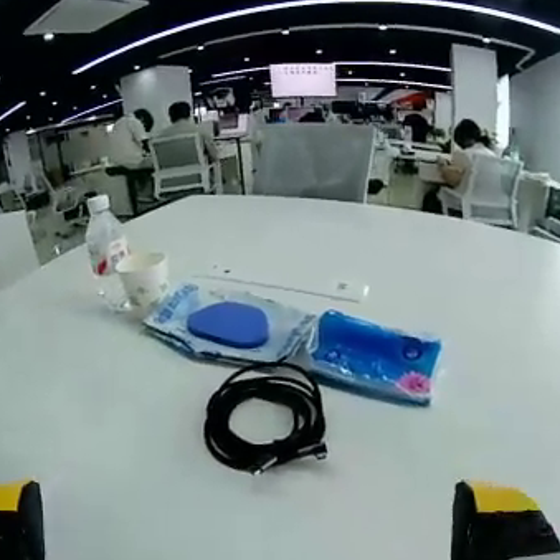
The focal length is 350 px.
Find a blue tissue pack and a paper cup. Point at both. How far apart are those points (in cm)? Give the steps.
Blue tissue pack: pixel (372, 359), depth ≈ 34.4 cm
Paper cup: pixel (146, 271), depth ≈ 45.8 cm
Difference in the image plane ≈ 28.6 cm
Depth difference = 45.8 - 34.4 = 11.4 cm
Straight-line distance = √(difference in the image plane² + depth difference²) = √(28.6² + 11.4²) = 30.8 cm
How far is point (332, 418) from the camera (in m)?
0.326
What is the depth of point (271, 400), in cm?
35.0
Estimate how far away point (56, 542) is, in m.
0.225
